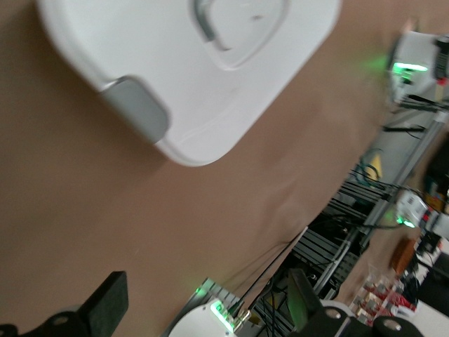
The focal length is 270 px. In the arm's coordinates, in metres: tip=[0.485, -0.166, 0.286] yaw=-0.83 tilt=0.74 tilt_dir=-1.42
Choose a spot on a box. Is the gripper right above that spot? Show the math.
Box: pixel (189, 63)
Where the gripper would land: (89, 142)
Error right in the picture ≈ 0.080 m
Error up in the picture ≈ 0.106 m
Picture right, in the arm's axes = (cos(yaw), sin(yaw)) = (cos(-0.83), sin(-0.83)) = (0.675, -0.738)
Picture up, in the arm's axes = (-sin(yaw), cos(yaw)) = (0.738, 0.675)
Move = error right × picture right + error up × picture up = 0.080 × (0.675, -0.738) + 0.106 × (0.738, 0.675) = (0.132, 0.013) m
Goal = tip + move = (0.485, -0.166) + (0.132, 0.013) = (0.617, -0.153) m
Length of the move = √(0.132² + 0.013²) = 0.133 m
Lined up (within 0.02 m)? 0.133 ≥ 0.02, so no
